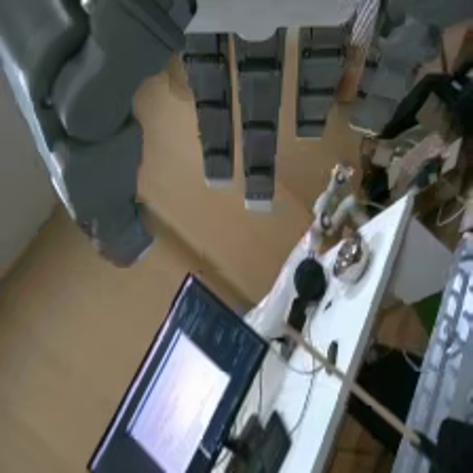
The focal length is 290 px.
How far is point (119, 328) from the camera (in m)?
2.519
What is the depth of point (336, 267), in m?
0.798
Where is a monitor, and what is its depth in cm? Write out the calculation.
Location: (180, 410)
Opposite edges: (139, 372), (232, 421)
Apparent size = √((232 − 139)² + (421 − 372)²) = 105 px
Physical size ≈ 31.8 cm
Depth = focal length × physical size ÷ apparent size = 290 × 31.8 ÷ 105 = 87.8 cm
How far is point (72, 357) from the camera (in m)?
2.422
